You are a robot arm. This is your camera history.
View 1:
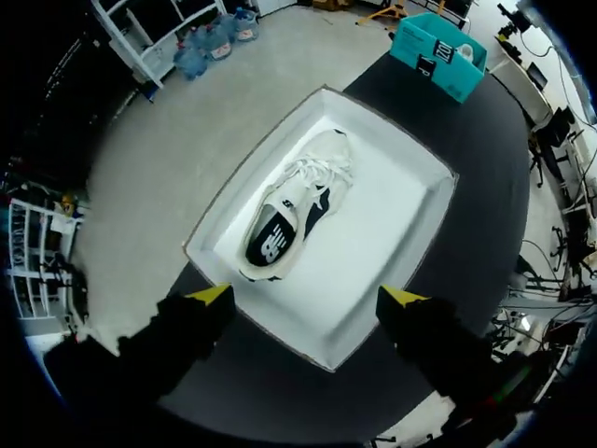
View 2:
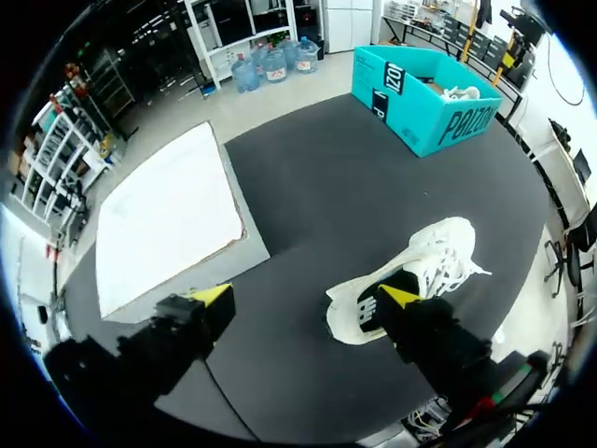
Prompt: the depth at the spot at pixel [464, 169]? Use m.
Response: Its depth is about 0.3 meters.

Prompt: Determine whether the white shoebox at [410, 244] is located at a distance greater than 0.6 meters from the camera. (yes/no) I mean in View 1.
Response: no

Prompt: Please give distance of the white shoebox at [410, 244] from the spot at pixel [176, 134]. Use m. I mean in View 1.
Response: Somewhere around 1.8 meters.

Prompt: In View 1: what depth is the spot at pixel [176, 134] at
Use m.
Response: Estimated at 1.3 meters.

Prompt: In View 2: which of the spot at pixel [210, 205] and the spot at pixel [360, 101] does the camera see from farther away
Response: I'd go with the spot at pixel [360, 101].

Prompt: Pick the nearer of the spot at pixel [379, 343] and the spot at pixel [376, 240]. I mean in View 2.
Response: The spot at pixel [379, 343], I think.

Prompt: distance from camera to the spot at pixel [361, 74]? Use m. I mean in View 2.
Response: Close to 0.4 meters.

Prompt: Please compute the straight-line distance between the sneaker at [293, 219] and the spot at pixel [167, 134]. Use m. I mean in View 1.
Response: Estimated: 1.8 meters.

